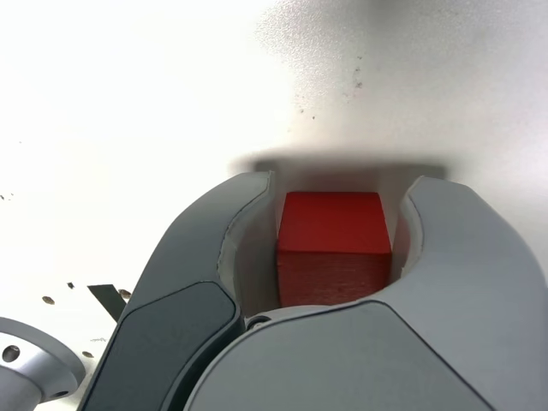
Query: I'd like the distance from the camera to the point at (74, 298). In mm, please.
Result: Close to 225 mm.
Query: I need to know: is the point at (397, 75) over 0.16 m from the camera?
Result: no
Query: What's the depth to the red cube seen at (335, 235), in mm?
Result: The depth is 120 mm.
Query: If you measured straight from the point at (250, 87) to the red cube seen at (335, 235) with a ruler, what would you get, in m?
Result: Just about 0.064 m.
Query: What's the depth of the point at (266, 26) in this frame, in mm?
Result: The depth is 113 mm.
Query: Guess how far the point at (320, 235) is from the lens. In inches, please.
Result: 4.7 in, roughly.
